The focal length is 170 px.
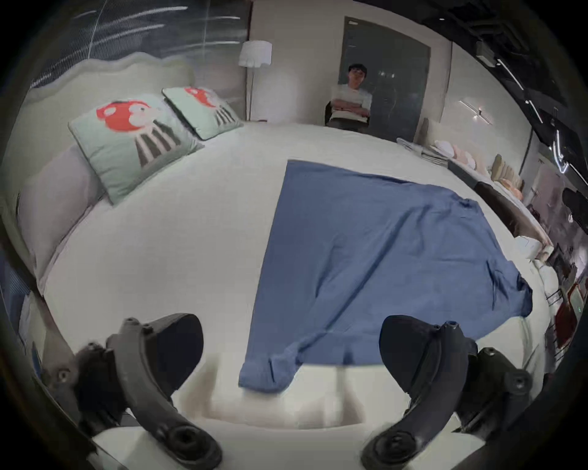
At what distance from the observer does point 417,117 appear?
1954mm

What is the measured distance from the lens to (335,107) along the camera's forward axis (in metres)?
1.401

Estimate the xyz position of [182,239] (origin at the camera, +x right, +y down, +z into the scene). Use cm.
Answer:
(-16.7, 0.8, 22.4)

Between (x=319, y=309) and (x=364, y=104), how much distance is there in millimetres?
1935

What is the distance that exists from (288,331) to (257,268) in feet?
0.268

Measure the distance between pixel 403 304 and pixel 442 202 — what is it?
1.203 feet

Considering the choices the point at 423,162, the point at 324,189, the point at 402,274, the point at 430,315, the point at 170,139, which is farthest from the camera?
the point at 423,162

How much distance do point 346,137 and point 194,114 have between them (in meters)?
0.797

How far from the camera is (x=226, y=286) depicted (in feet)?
0.591

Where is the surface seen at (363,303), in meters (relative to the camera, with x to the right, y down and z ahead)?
(0.077, 0.077, 0.174)

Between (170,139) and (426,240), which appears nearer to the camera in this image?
(426,240)

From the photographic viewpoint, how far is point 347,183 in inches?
14.73

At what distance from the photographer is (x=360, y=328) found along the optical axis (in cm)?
15.6

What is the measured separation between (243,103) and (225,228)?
102.83 inches

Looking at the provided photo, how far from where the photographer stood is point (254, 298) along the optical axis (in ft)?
0.570

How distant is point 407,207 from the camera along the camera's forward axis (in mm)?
320

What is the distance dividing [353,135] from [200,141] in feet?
2.929

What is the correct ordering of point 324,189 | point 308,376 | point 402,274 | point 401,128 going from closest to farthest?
point 308,376 → point 402,274 → point 324,189 → point 401,128

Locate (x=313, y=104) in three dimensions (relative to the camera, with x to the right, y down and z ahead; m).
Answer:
(0.279, -1.898, 2.077)

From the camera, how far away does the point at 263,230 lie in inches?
9.79

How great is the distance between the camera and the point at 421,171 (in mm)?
585

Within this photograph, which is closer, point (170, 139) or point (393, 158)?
point (170, 139)

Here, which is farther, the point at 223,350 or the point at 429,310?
the point at 429,310
